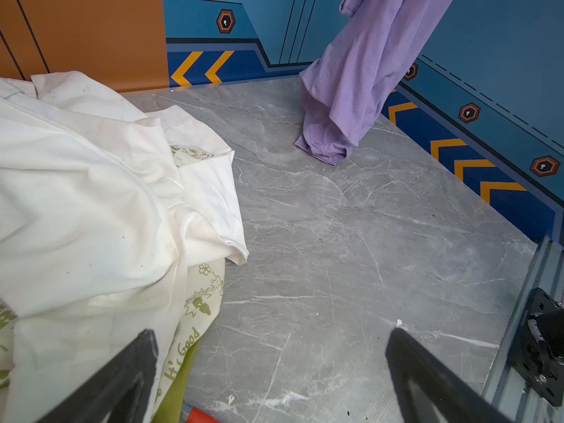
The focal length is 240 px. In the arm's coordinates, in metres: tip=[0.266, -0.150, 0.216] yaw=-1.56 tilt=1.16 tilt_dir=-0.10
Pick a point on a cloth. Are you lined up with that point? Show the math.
Cloth: pixel (363, 63)
Where the gripper would land, going straight down: (223, 388)
Offset right in the picture ~ 0.164 m
Offset up in the picture ~ 0.402 m
Picture right, in the arm's axes = (cos(yaw), sin(yaw)) = (cos(-1.56), sin(-1.56)) = (0.011, -1.000)
Picture up, in the arm's axes = (-sin(yaw), cos(yaw)) = (1.000, 0.011)
Move = offset right * picture right + offset up * picture up = 0.164 * (0.011, -1.000) + 0.402 * (1.000, 0.011) = (0.404, -0.160) m
New position = tip + move = (0.266, -0.150) + (0.404, -0.160) = (0.670, -0.310) m
Length of the move = sqrt(0.404**2 + (-0.160)**2) = 0.435 m
Lined up (within 0.02 m)? 0.435 >= 0.02, so no
